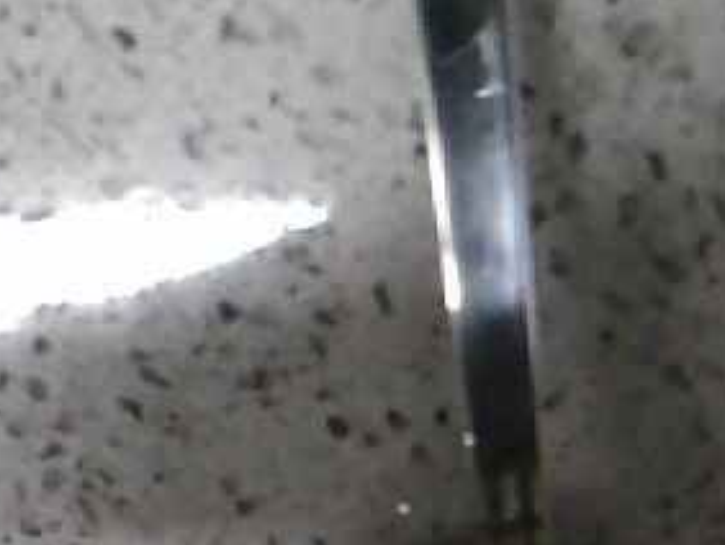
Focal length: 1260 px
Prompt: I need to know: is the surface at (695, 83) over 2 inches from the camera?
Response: yes

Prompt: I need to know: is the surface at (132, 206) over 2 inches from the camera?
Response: yes

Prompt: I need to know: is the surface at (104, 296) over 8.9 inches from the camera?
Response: no

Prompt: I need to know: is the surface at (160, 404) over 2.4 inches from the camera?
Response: yes

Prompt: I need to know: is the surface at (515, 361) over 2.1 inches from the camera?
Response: yes

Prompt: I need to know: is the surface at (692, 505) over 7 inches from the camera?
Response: no

